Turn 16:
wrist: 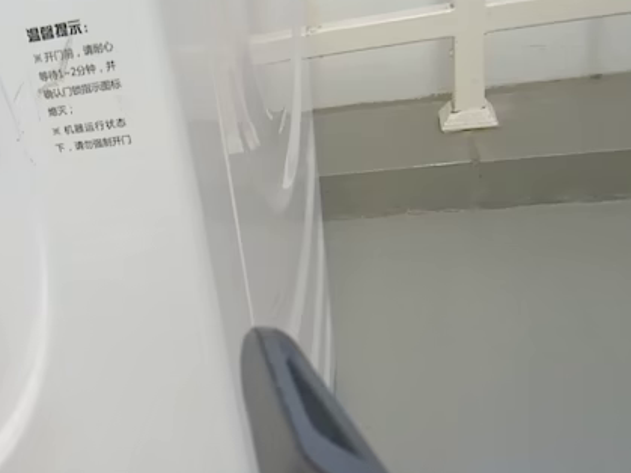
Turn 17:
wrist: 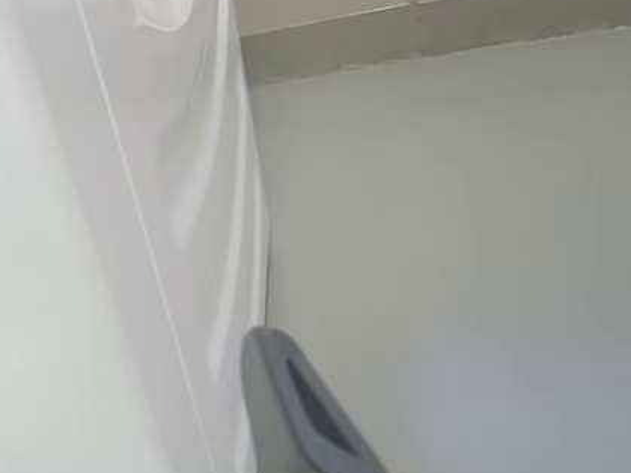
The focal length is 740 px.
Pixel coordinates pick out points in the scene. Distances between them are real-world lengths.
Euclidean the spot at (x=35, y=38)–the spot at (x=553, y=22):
82.9 centimetres
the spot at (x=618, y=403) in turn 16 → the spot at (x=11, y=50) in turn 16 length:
65.8 centimetres
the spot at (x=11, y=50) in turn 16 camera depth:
22.5 centimetres
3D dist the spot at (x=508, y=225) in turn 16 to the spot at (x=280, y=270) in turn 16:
62.2 centimetres
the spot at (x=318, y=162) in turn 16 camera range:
103.6 centimetres
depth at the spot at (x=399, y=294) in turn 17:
65.1 centimetres
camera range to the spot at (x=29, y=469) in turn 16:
32.9 centimetres
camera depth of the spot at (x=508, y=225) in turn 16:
100.0 centimetres
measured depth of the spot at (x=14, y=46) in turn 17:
16.9 centimetres
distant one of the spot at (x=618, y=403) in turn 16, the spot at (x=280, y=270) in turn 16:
the spot at (x=618, y=403) in turn 16
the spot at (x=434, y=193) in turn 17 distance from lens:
74.4 centimetres
